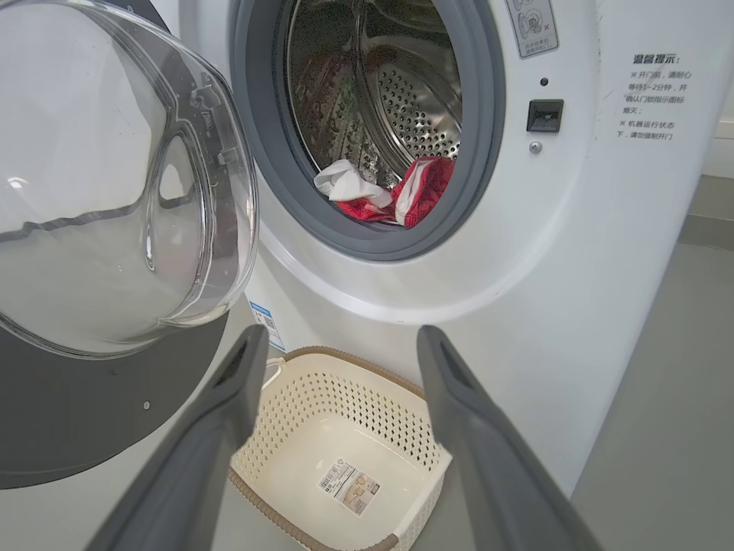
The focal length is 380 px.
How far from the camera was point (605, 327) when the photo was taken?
30.7 centimetres

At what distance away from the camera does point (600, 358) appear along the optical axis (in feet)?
1.061

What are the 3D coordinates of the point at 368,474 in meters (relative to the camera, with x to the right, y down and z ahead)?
(0.003, 0.277, 0.525)

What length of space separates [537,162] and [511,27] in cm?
9.3

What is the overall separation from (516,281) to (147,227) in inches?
11.69

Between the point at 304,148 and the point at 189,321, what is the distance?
31.5 centimetres

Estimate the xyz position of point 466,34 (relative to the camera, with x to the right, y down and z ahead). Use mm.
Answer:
(70, -171, 270)

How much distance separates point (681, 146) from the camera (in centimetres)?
22.2

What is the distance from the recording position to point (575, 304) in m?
0.312

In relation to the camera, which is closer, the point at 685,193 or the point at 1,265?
the point at 1,265

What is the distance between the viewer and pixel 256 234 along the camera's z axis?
1.202 ft

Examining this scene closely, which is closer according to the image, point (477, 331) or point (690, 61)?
point (690, 61)

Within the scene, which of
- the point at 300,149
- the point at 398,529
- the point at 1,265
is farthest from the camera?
the point at 300,149

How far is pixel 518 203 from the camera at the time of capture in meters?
0.314

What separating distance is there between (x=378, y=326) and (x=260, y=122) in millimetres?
301

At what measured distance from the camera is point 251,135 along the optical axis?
461mm

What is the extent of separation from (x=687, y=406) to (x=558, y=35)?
1.877 ft

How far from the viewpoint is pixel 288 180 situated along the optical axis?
495mm

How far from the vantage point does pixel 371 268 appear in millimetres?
469

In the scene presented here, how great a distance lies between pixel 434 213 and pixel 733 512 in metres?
0.491

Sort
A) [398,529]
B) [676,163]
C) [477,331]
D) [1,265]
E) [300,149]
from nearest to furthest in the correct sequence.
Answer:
1. [1,265]
2. [676,163]
3. [398,529]
4. [477,331]
5. [300,149]

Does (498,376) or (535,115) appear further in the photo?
(498,376)

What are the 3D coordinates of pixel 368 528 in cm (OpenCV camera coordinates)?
(0.2, 31.4, 46.6)
